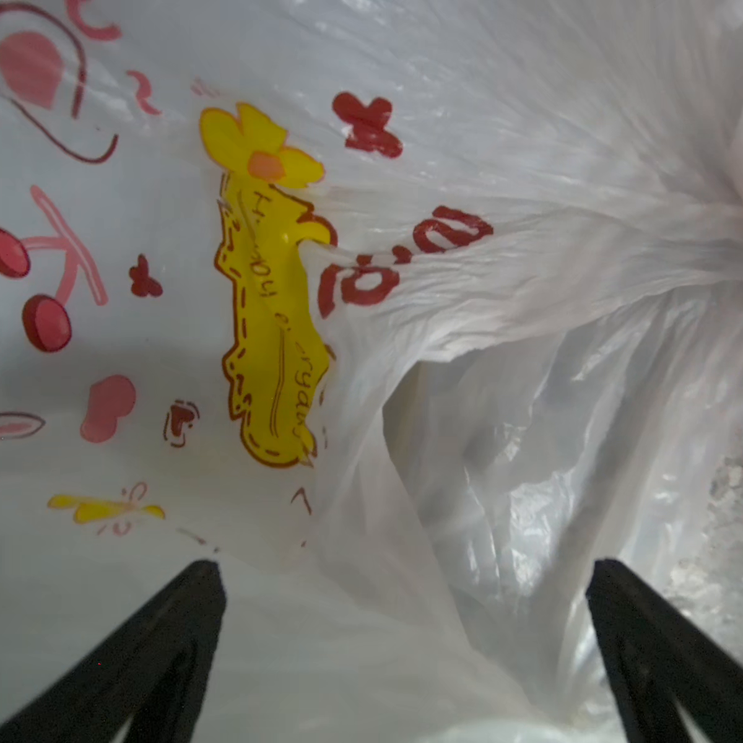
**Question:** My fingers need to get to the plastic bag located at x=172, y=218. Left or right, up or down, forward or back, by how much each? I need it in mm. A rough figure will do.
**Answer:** Left: 97 millimeters / up: 57 millimeters / forward: 113 millimeters.

